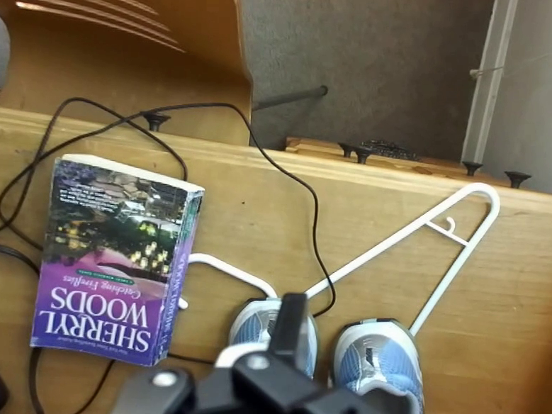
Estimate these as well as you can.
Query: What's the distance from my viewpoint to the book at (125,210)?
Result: Around 0.435 metres.
